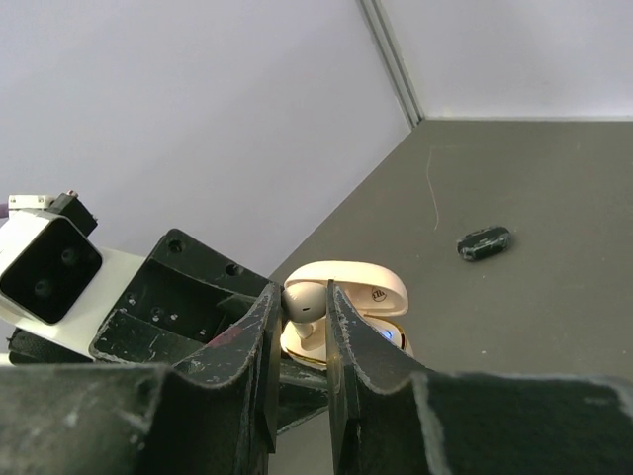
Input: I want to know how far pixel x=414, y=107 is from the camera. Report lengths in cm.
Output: ~87.4 centimetres
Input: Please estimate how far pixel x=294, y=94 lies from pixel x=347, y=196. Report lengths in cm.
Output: ~22.1 centimetres
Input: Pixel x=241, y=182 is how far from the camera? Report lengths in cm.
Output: ~70.2 centimetres
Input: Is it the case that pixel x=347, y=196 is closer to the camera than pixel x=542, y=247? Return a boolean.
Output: False
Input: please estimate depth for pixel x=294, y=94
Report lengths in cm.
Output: ~71.8 centimetres
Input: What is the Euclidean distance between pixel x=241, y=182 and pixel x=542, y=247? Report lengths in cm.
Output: ~48.6 centimetres
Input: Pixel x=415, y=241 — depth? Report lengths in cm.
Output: ~59.3 centimetres
